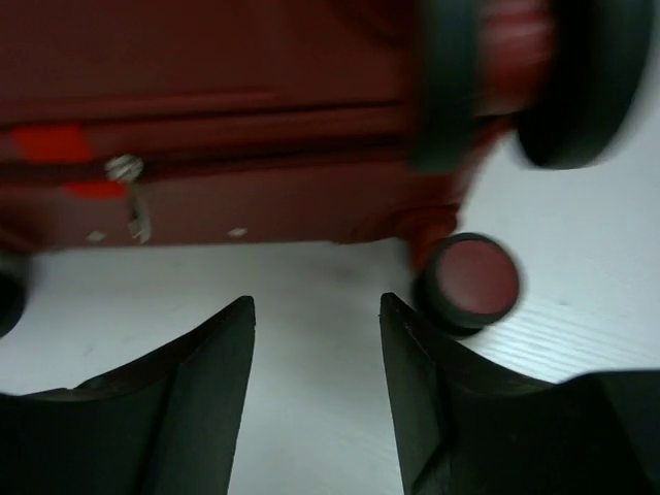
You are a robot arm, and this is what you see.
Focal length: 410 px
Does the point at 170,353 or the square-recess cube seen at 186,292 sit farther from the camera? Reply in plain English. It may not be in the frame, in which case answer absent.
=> absent
